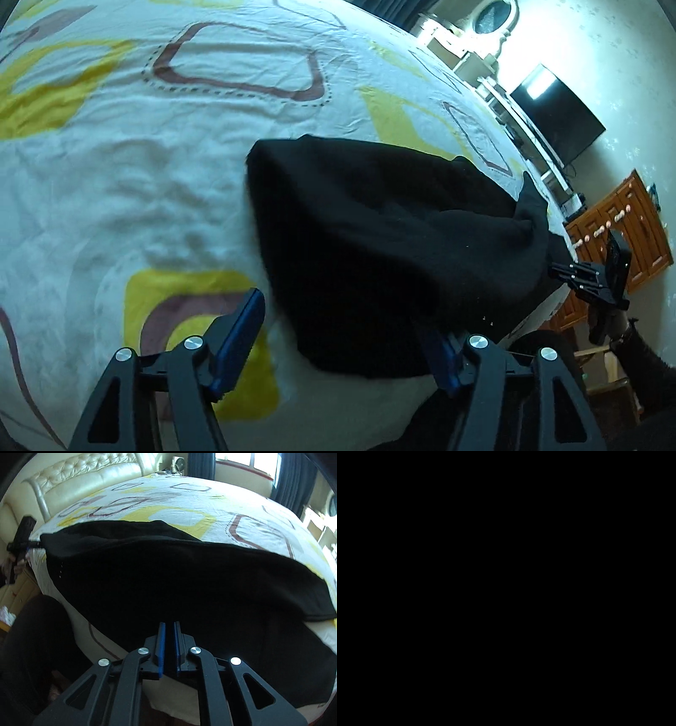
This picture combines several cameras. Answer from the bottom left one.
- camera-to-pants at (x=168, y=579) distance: 0.14 m
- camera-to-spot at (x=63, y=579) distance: 0.16 m
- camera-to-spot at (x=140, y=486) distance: 0.62 m
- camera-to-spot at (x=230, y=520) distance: 0.28 m
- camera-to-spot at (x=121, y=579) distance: 0.15 m
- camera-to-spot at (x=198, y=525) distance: 0.26 m
